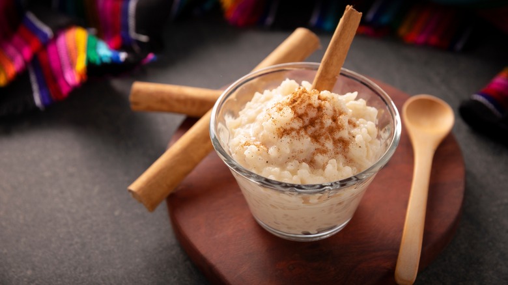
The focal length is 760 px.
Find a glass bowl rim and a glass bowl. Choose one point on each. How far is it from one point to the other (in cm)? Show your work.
Glass bowl rim: at (295, 185), depth ≈ 37.4 cm
Glass bowl: at (294, 198), depth ≈ 38.5 cm
Difference across the image ≈ 0.7 cm
Depth difference = 38.5 - 37.4 = 1.1 cm
Total distance = √(difference across the image² + depth difference²) = √(0.7² + 1.1²) = 1.3 cm
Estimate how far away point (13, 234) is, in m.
0.47
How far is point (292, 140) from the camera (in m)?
0.39
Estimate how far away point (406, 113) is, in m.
0.48
